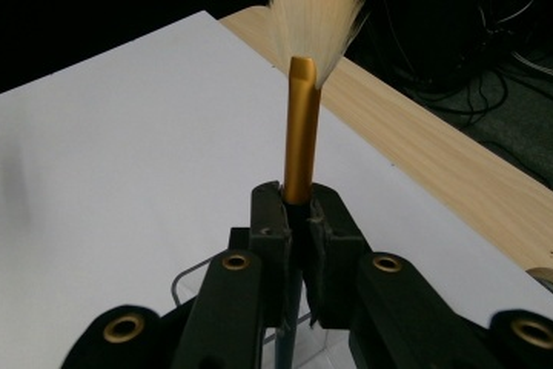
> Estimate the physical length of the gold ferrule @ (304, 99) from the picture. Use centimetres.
around 3.8 cm
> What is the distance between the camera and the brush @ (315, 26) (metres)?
around 0.075 m
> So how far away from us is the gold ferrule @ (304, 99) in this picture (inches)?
around 3.2 in
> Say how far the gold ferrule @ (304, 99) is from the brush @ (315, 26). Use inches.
around 0.6 in
